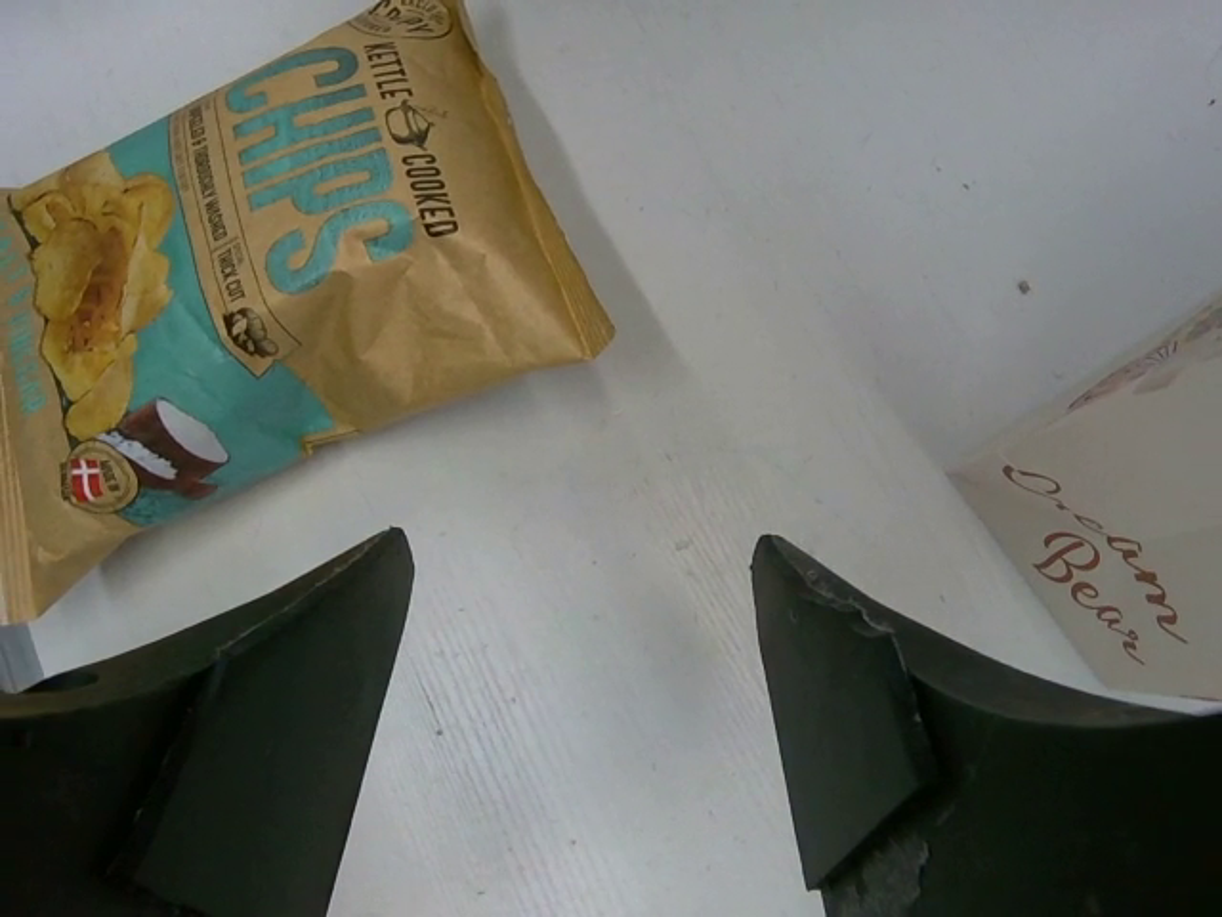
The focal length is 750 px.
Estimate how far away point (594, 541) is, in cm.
33.3
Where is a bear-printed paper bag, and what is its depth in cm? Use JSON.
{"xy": [1096, 495], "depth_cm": 24.1}
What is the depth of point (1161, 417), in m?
0.194
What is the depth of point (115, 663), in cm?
8.3
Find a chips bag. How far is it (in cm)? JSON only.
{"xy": [316, 256], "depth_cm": 26.1}
